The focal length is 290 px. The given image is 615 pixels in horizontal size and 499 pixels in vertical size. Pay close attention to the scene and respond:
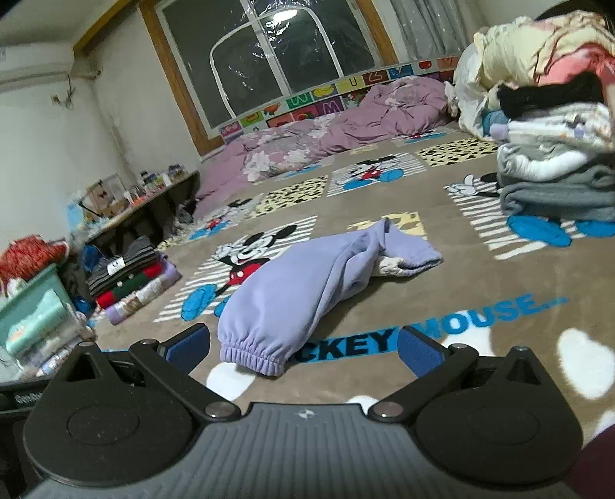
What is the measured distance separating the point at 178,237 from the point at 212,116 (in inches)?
44.27

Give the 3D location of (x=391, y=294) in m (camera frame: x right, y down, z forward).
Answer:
(0.109, 0.043, 0.344)

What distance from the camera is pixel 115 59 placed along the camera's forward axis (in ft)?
5.06

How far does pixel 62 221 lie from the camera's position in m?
1.35

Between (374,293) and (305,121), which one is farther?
(305,121)

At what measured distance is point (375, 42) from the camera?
1.40 m

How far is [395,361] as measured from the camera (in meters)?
0.26

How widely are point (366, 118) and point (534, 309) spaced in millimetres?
1443

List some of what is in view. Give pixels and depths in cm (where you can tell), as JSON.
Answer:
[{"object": "cluttered tabletop", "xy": [146, 200], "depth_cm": 156.6}, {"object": "green bin", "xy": [30, 311]}, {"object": "trousers", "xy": [307, 284], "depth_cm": 32.5}, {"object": "cuff", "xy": [252, 354], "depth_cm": 29.1}, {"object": "blanket", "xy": [480, 276], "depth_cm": 30.0}]

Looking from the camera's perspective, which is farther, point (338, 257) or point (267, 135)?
point (267, 135)

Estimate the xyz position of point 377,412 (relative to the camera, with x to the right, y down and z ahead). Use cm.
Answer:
(1.6, 3.4, 5.5)

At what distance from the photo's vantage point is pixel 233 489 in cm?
3.4

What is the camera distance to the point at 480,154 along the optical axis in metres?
0.68

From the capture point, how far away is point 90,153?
1.65m

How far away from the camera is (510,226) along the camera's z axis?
352 mm

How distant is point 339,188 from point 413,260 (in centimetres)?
52.1

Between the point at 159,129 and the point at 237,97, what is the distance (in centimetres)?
70.2

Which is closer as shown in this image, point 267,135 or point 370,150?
point 370,150
